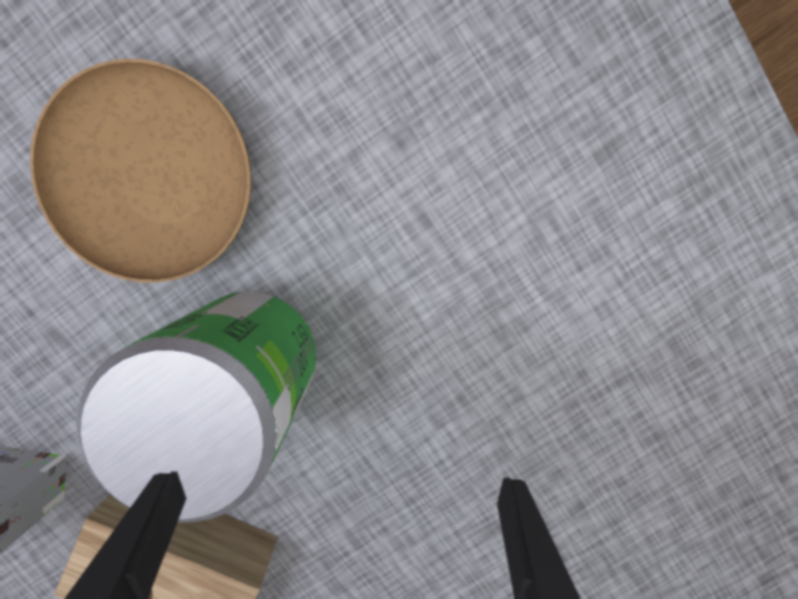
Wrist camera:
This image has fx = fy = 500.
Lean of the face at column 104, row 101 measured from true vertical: 54°
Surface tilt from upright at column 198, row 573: 88°
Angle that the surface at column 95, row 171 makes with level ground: 25°
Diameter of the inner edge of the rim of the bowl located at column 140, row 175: 10 cm
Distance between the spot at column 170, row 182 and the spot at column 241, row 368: 14 cm
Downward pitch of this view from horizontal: 80°
